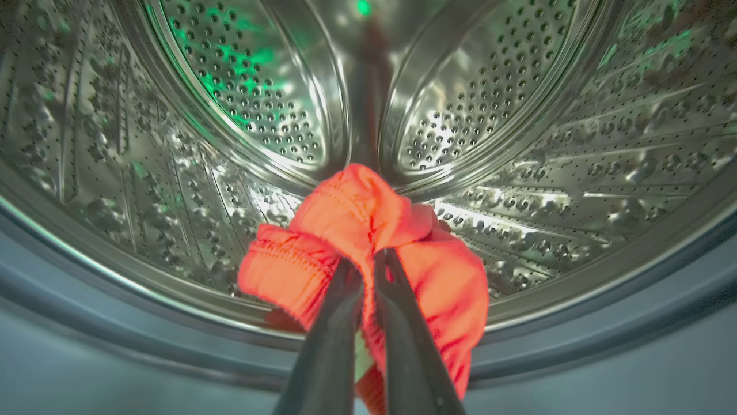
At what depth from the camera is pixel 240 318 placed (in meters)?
0.167

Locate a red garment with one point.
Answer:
(369, 231)

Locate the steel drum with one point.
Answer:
[518, 116]
